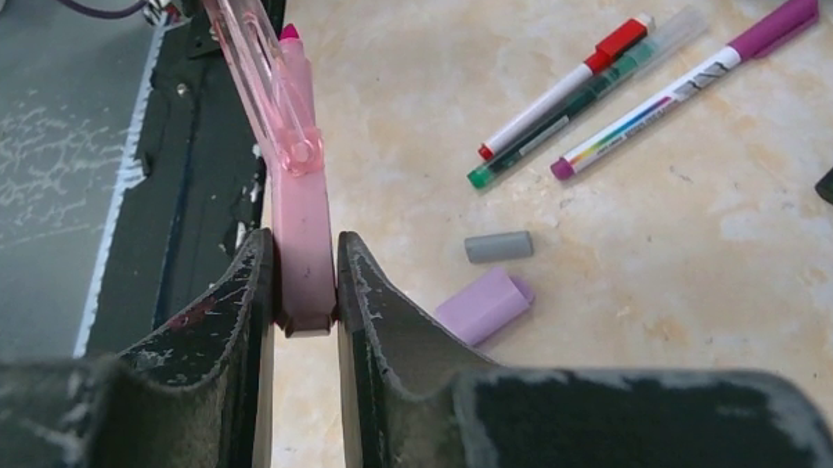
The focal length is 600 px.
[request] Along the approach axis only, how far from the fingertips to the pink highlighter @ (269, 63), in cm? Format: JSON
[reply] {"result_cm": 2.4}
